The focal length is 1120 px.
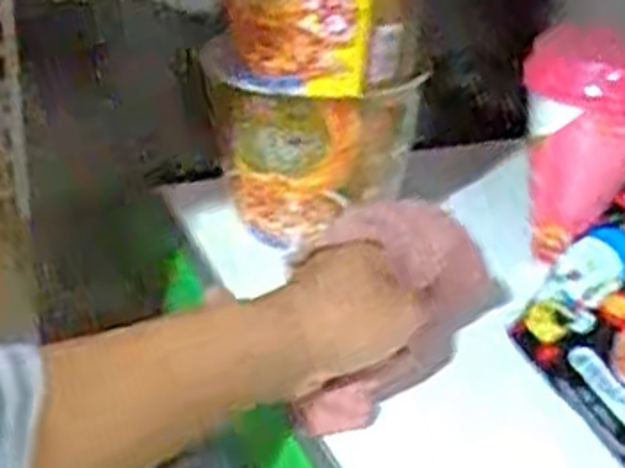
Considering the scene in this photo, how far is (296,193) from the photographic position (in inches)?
25.29

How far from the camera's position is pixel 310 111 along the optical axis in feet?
1.982

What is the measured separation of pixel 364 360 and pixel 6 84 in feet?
1.229

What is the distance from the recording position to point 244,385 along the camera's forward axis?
1.568 ft

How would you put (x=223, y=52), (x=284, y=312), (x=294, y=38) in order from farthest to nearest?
(x=223, y=52) > (x=294, y=38) > (x=284, y=312)

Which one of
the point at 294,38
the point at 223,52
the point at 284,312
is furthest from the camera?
the point at 223,52

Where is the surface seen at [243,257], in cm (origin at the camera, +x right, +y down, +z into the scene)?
(-4.2, 1.4, 68.0)

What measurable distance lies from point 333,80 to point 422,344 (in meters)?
0.153

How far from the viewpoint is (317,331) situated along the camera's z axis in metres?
0.483

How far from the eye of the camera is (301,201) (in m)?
0.646

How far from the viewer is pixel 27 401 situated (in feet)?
1.266

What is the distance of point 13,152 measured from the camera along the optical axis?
2.688 feet

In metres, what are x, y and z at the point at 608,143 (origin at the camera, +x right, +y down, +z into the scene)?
(0.154, -0.047, 0.576)

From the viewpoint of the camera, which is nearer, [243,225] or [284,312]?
[284,312]

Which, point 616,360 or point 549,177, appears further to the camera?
point 549,177

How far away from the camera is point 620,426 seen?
0.474 m

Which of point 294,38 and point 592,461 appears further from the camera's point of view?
point 592,461

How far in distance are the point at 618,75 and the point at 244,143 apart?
215 mm

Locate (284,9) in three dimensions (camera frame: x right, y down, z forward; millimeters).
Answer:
(-15, -115, 569)

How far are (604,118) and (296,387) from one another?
8.43 inches

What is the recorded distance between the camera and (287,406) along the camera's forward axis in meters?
0.490

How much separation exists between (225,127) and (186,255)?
0.266 ft

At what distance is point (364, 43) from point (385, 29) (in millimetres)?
14
